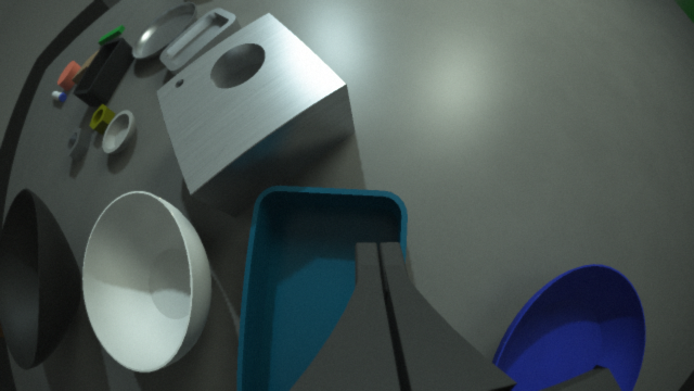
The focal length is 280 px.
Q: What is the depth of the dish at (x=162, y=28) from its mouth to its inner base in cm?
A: 1.3 centimetres.
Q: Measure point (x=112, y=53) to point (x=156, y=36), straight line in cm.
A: 6.9 centimetres.
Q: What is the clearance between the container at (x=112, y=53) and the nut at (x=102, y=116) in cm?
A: 2.3 centimetres.
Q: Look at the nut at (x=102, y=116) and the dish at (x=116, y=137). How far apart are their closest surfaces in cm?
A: 2.1 centimetres.
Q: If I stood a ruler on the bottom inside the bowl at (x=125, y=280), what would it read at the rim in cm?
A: 5.0 centimetres.
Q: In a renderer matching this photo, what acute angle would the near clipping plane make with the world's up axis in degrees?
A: 72 deg.
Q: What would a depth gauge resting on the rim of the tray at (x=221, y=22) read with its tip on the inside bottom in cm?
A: 1.2 centimetres.
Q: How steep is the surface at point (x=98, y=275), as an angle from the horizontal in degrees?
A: 80 deg.
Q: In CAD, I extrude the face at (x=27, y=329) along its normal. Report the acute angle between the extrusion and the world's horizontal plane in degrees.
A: 34 deg.
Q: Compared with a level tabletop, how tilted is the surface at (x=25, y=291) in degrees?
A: 53 deg.
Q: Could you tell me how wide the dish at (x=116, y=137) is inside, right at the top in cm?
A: 4.3 centimetres.
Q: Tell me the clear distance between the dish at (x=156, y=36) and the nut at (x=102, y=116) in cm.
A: 7.2 centimetres.
